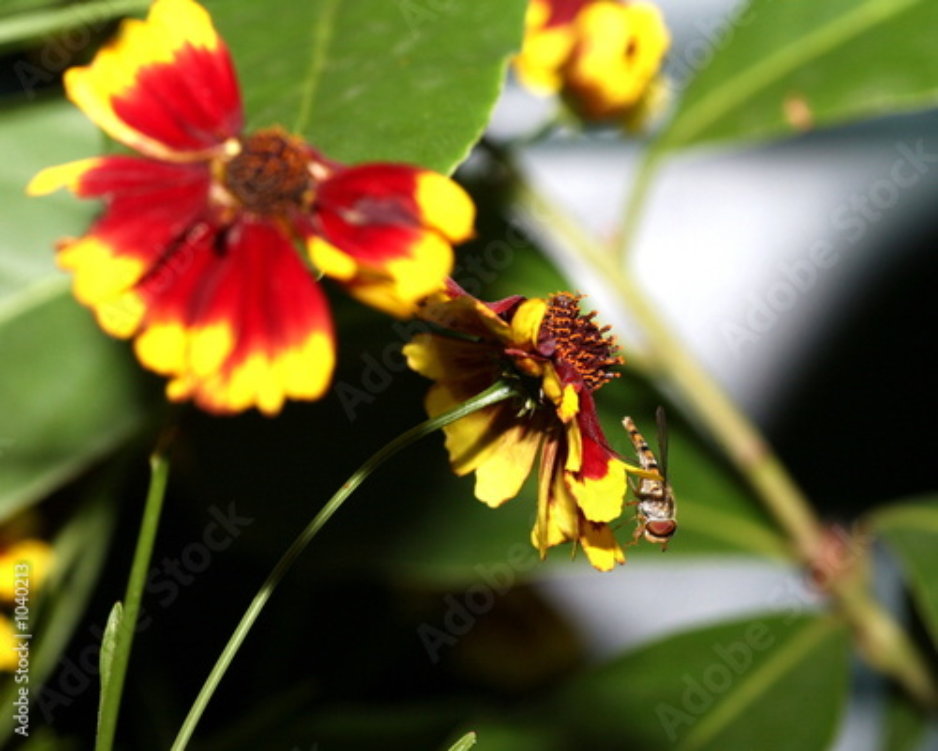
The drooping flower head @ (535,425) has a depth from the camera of 0.129 metres.
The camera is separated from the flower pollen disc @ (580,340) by 0.134 metres.
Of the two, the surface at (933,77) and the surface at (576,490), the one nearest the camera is the surface at (576,490).
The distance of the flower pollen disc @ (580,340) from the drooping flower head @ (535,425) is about 0.009 metres.
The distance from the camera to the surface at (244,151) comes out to 0.140 metres.
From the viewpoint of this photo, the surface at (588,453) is 0.124 metres away.
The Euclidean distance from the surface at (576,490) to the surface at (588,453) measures 0.003 metres.
